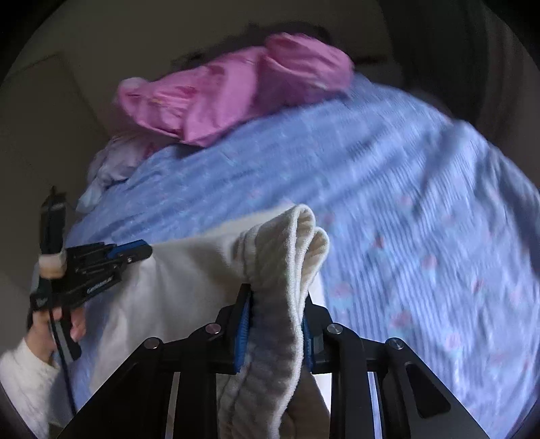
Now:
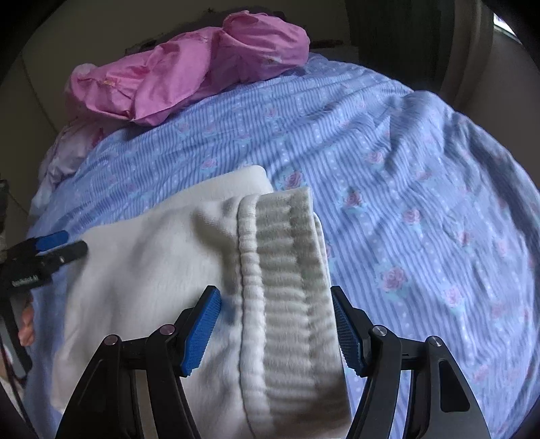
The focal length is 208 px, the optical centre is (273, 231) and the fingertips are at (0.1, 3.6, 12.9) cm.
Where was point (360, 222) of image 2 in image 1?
[380, 265]
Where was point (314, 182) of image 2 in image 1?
[345, 223]
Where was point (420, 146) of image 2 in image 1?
[449, 187]
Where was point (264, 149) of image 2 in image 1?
[303, 185]
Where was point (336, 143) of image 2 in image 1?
[369, 182]
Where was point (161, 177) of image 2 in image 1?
[209, 201]
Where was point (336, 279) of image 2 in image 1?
[351, 317]
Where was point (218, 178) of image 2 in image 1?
[261, 211]
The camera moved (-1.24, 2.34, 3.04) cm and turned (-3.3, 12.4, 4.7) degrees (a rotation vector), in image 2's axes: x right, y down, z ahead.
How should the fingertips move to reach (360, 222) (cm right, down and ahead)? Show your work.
In image 1: (380, 265)
Lens distortion: too large to triangulate
Depth by eye ≈ 17.4 cm
Right of the camera ≈ 7.8 cm
Down from the camera ≈ -0.9 cm
From the fingertips = (right, down, depth) − fingertips = (7.8, -0.9, 17.4) − (0.1, 3.6, 12.9) = (7.7, -4.5, 4.5) cm
Is that point where the fingertips would close? no
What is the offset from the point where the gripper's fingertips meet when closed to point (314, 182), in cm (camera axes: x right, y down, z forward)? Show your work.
In image 1: (345, 223)
Lens distortion: small
Corrected for the turn = (345, 223) rotated by (3.3, -12.4, -4.7) degrees = (296, 208)
Parallax in y = 208 − 182 = 26 px
Pixels from centre = 208 − 231 = -23 px
Depth = (focal length × move down − pixels from centre × move ahead) ÷ parallax = (208 × 2.34 − (-23) × 3.04) ÷ 26 = (486.72 − (-69.92)) ÷ 26 = 556.64 ÷ 26 = 21.4 cm
Right of the camera ≈ 4.4 cm
Down from the camera ≈ -5.3 cm
From the fingertips = (right, down, depth) − fingertips = (4.4, -5.3, 21.4) − (0.1, 3.6, 12.9) = (4.3, -8.9, 8.5) cm
Is that point where the fingertips would close? no
